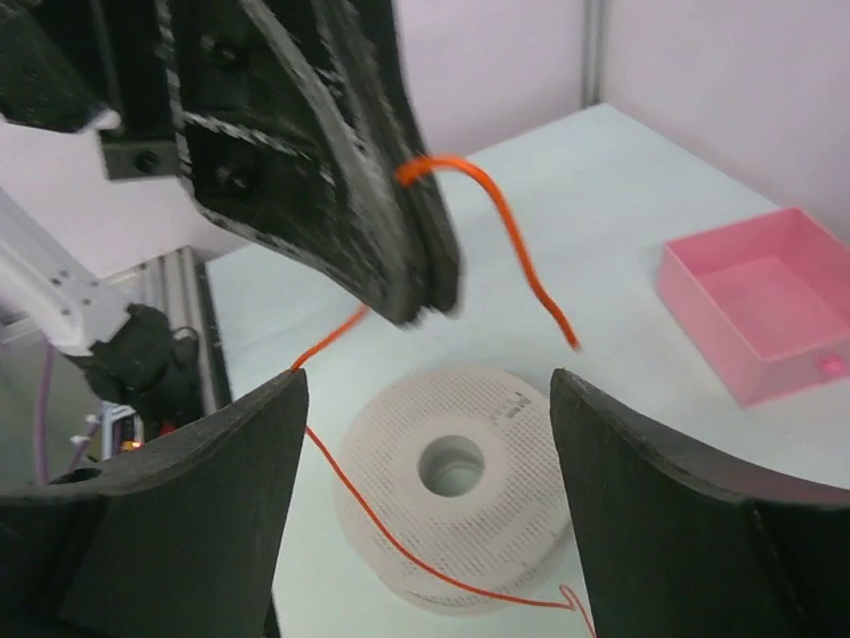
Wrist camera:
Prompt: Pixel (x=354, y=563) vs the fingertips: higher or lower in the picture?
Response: lower

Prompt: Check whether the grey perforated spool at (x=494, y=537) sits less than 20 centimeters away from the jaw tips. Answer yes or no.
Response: no

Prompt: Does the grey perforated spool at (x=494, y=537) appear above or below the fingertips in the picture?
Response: below

